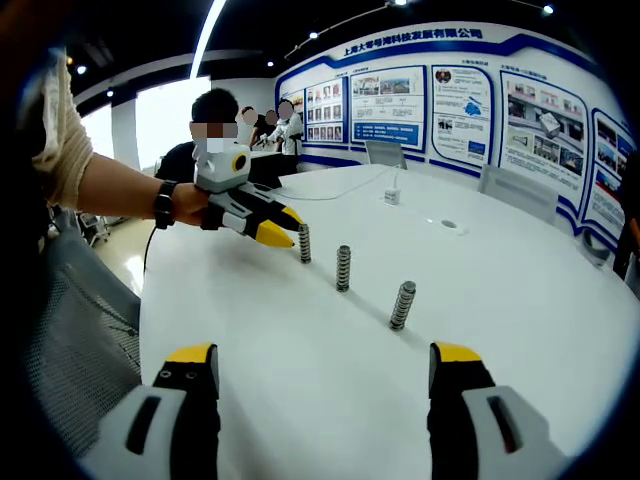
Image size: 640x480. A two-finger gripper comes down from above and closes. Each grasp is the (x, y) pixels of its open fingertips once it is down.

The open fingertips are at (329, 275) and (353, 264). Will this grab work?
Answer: Yes

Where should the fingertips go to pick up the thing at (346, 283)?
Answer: [[327, 269], [357, 271]]

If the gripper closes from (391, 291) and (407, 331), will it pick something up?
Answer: Yes

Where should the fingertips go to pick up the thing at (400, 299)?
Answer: [[384, 303], [419, 314]]

